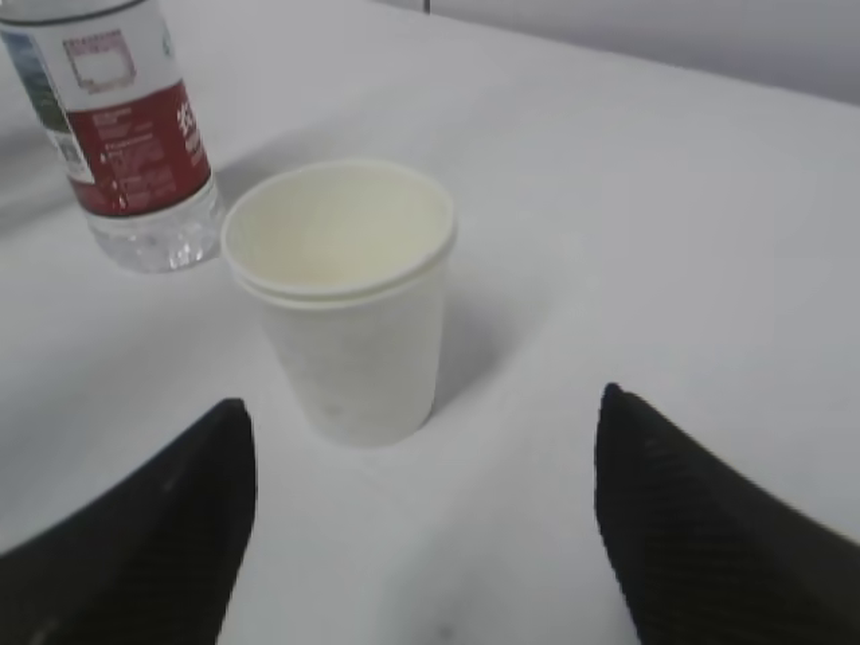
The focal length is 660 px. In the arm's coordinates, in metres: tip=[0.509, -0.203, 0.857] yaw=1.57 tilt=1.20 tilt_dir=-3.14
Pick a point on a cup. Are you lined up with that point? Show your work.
Cup: at (343, 297)
Going straight down, the gripper lands at: (430, 632)
Gap right in the picture ≈ -0.024 m
Gap up in the picture ≈ 0.069 m
Picture right, in the arm's axes = (cos(yaw), sin(yaw)) = (cos(1.57), sin(1.57)) = (0.001, 1.000)
Picture up, in the arm's axes = (-sin(yaw), cos(yaw)) = (-1.000, 0.001)
Move = gap right * picture right + gap up * picture up = -0.024 * (0.001, 1.000) + 0.069 * (-1.000, 0.001) = (-0.069, -0.024) m
New position = tip + move = (0.509, -0.203) + (-0.069, -0.024) = (0.440, -0.227) m
Length of the move = sqrt((-0.069)^2 + (-0.024)^2) = 0.073 m
Lined up (within 0.02 m)? 0.073 >= 0.02, so no
